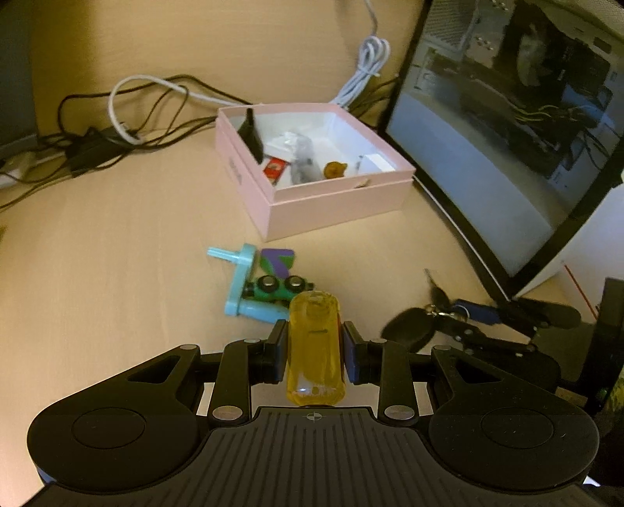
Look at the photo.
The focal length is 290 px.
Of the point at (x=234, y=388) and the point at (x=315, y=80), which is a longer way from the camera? Farther: the point at (x=315, y=80)
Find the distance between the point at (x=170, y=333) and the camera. Close to 8.7 in.
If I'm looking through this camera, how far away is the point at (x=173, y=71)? The depth is 13.6 in.
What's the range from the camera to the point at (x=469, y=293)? I'd say 12.9 in.
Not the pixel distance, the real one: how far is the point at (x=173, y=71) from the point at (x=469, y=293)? Straight line: 20.6 in.
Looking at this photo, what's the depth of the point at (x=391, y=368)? It's roughly 3.1 in from the lens.
